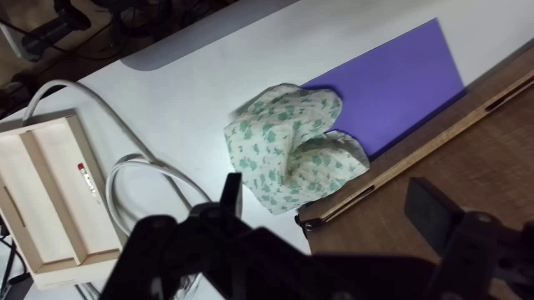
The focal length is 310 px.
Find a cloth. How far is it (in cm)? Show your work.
Position in the image: (297, 163)
Endpoints: (267, 89), (317, 199)
Apparent size = √((317 − 267)² + (199 − 89)²) = 121 px
True size ≈ 16.4 cm
Distance from the camera = focal length × true size / apparent size = 310 × 16.4 / 121 = 42.0 cm
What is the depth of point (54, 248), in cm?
55.5
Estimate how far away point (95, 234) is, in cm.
54.0
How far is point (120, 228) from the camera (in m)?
0.529
